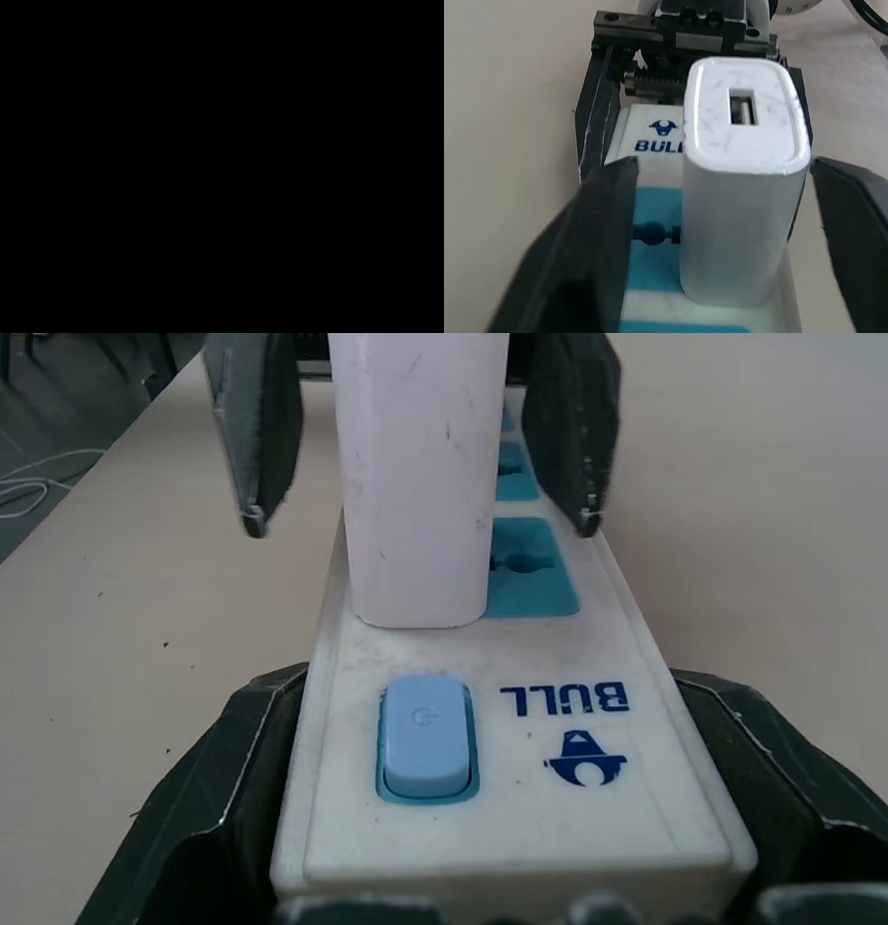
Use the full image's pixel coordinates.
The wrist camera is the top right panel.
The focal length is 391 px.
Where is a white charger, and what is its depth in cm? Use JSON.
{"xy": [743, 189], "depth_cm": 7.9}
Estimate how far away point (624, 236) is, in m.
0.098
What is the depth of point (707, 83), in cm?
9.6
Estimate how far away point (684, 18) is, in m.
0.157
